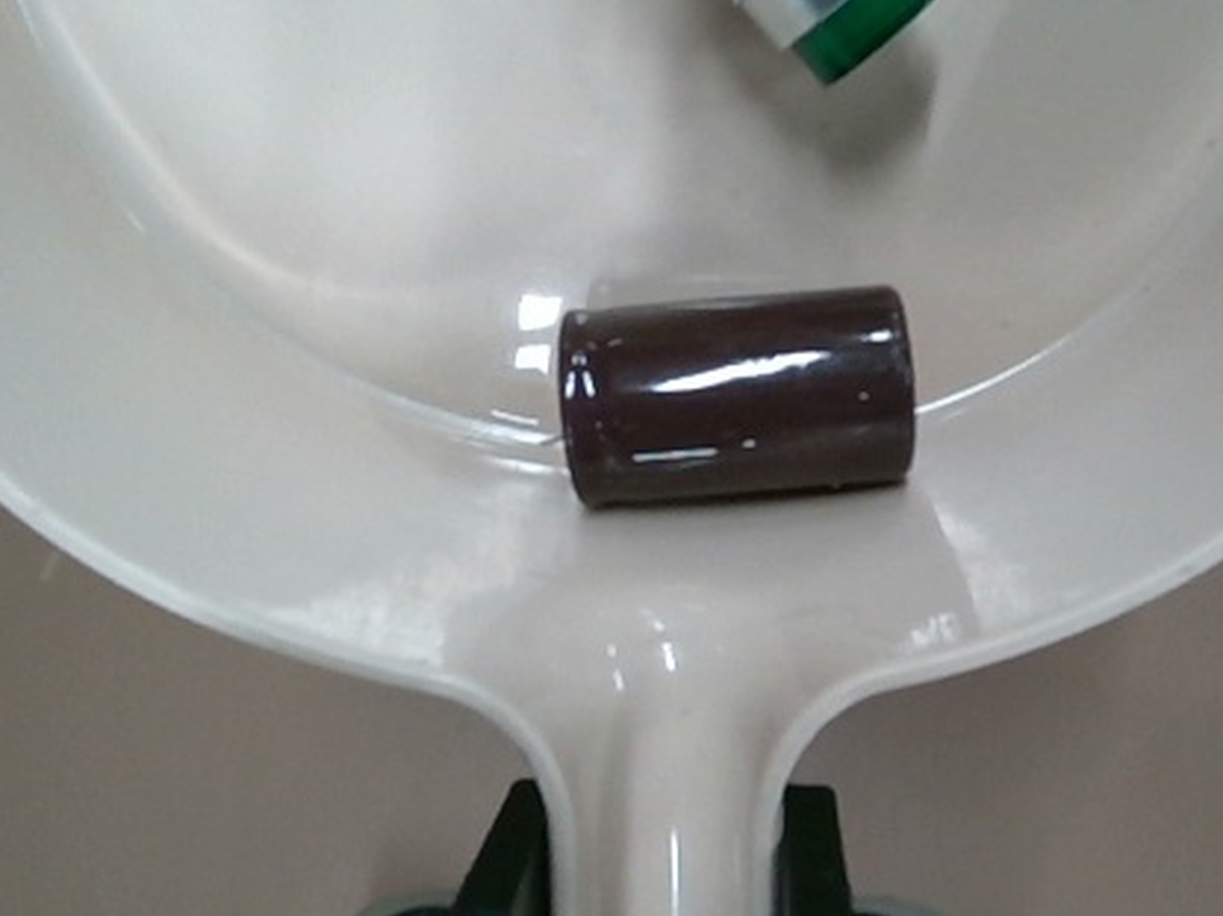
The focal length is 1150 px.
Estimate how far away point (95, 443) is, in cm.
14.2
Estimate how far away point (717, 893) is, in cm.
13.9
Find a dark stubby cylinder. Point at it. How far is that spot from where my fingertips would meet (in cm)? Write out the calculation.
Where the fingertips would meet: pixel (668, 892), depth: about 16.4 cm
Dark stubby cylinder: pixel (747, 396), depth: about 16.0 cm
Ahead = object depth - fingertip depth = 16.0 - 16.4 = -0.4 cm
Right of the fingertips: about 1.1 cm
Down from the fingertips: about -7.1 cm
Total distance = sqrt(ahead^2 + right^2 + down^2) = sqrt((-0.4)^2 + 1.1^2 + (-7.1)^2) = 7.2 cm
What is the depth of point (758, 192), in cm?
17.3
